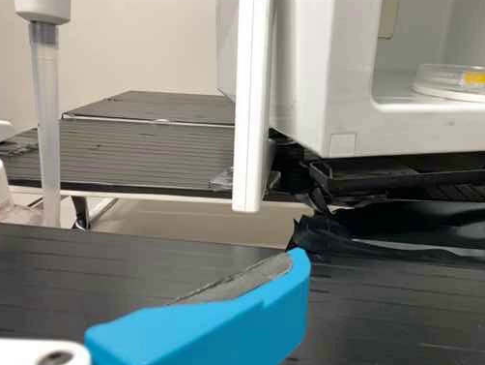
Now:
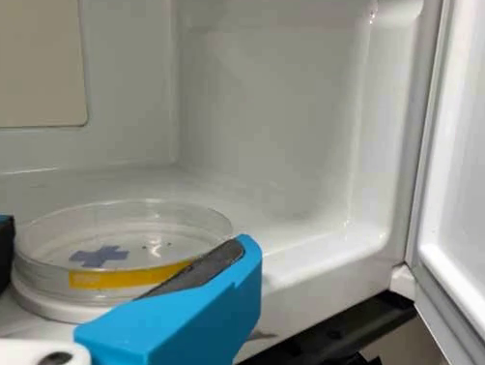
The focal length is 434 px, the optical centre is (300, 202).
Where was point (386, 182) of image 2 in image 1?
out of view
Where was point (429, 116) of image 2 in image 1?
out of view
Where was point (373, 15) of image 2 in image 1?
out of view
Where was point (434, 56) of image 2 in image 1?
out of view
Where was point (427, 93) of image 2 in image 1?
out of view
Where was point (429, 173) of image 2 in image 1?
out of view
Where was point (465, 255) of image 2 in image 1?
out of view
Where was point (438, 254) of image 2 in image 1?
out of view
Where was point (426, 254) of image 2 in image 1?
out of view
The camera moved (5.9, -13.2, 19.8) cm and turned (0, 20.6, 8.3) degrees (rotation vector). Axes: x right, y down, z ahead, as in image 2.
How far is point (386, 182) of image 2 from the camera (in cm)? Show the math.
Match in image 1: out of view, so can't triangulate
Depth ≈ 24.8 cm
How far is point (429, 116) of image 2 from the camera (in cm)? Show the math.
Match in image 1: out of view, so can't triangulate
Depth ≈ 22.6 cm
